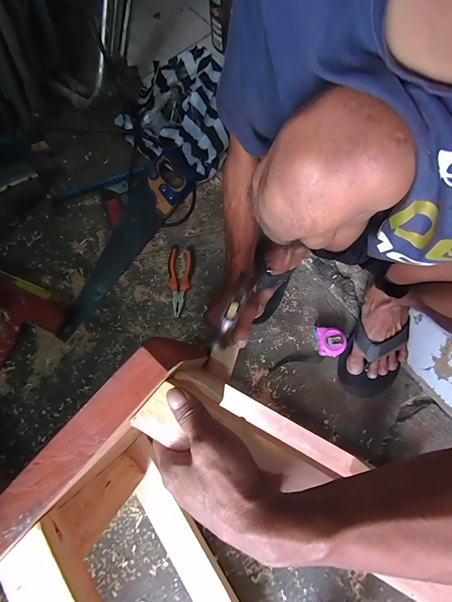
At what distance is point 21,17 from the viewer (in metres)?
0.78

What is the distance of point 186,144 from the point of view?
663mm

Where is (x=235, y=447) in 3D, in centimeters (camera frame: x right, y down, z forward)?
(0.8, 12.3, 23.5)

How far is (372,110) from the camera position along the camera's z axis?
18.1 cm

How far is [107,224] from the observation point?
0.66m

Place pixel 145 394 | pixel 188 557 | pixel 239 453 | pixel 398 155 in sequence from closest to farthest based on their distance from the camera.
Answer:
pixel 398 155, pixel 239 453, pixel 145 394, pixel 188 557

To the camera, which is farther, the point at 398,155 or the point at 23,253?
the point at 23,253

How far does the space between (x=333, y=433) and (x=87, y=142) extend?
0.88 metres

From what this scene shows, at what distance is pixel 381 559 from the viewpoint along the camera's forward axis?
17.7 centimetres

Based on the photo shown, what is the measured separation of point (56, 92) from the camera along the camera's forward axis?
25.91 inches

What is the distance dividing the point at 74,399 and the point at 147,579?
1.157 ft

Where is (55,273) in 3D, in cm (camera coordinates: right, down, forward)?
(-38.8, -6.3, 63.4)

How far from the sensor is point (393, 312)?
0.53 m

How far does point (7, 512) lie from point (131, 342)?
14.71 inches

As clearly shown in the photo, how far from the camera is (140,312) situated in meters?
0.62

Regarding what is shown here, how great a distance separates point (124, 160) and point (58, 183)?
0.17 meters

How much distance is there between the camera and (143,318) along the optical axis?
61.6cm

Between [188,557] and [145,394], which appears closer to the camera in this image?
[145,394]

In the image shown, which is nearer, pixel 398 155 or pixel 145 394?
pixel 398 155

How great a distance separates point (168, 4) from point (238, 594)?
1.44 metres

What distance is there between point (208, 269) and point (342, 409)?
411 millimetres

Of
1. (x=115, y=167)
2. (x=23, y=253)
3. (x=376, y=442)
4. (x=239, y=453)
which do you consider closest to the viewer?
(x=239, y=453)

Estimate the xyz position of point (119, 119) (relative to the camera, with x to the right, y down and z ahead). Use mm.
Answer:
(-257, -436, 671)
